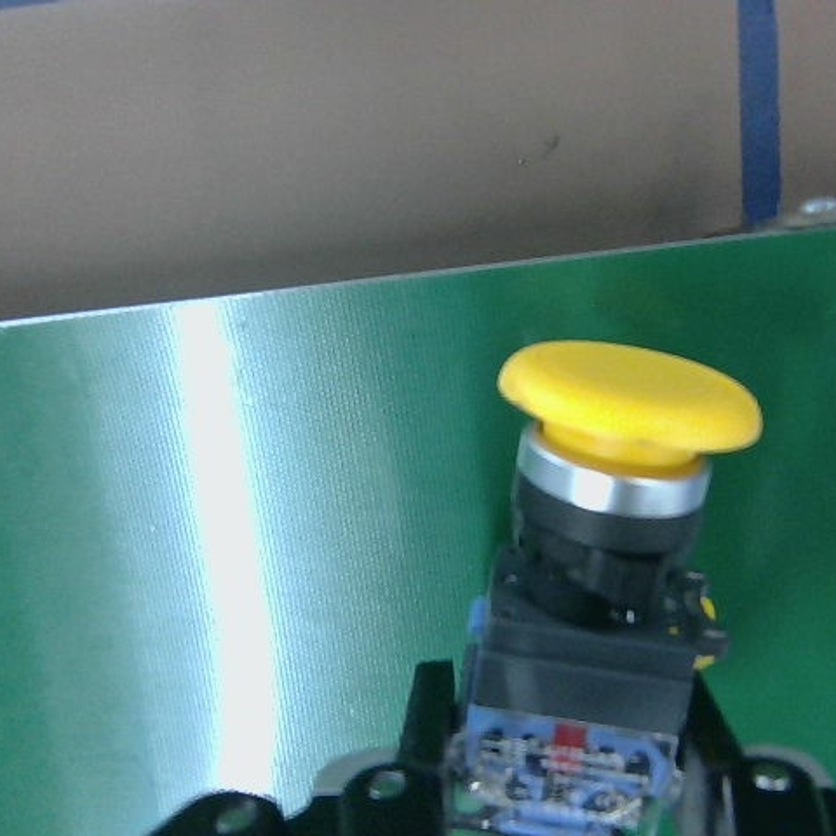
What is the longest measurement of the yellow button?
Judging from the image, the yellow button is about 4 centimetres long.
